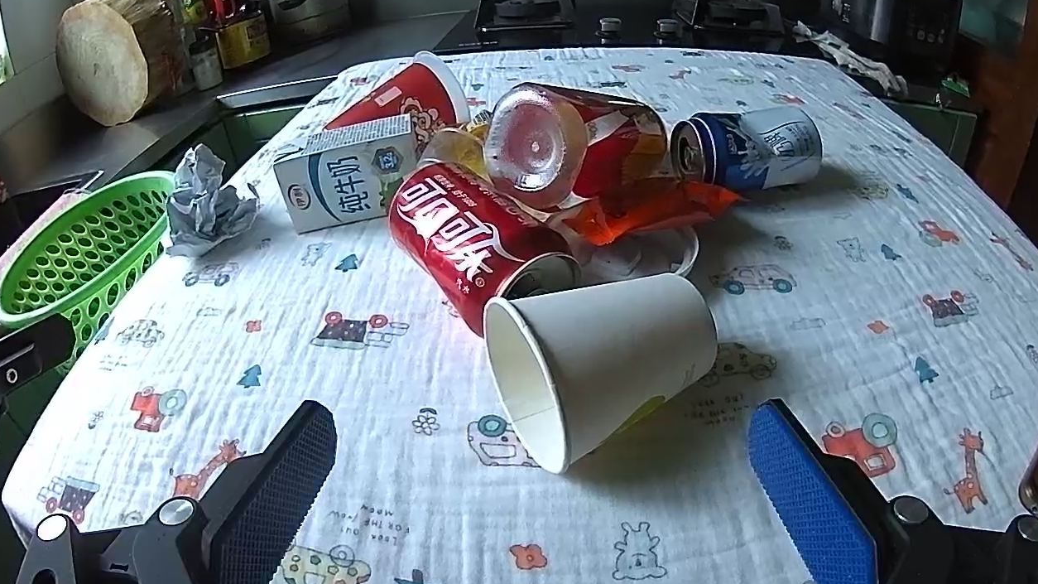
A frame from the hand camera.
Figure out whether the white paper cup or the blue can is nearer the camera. The white paper cup
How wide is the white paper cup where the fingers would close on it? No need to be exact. About 6 cm
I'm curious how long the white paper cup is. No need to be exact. About 10 cm
